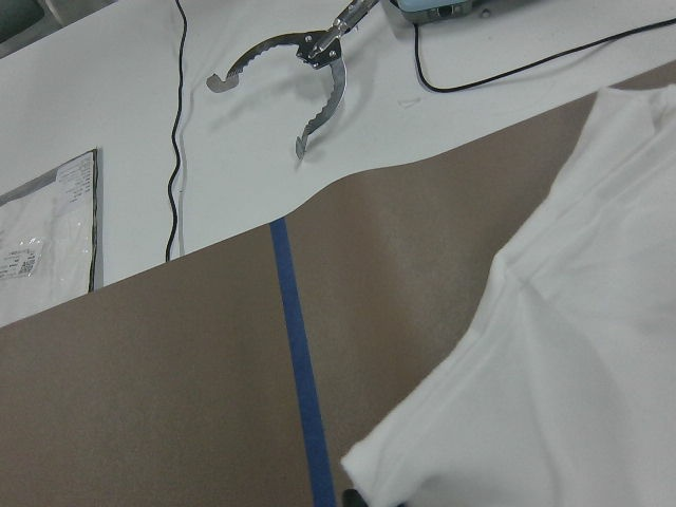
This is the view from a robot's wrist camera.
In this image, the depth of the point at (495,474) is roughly 184 mm.
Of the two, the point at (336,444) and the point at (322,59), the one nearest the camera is the point at (336,444).
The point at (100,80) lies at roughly 689 mm from the camera.
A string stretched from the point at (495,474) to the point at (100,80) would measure 719 mm.
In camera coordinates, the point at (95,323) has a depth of 302 mm.
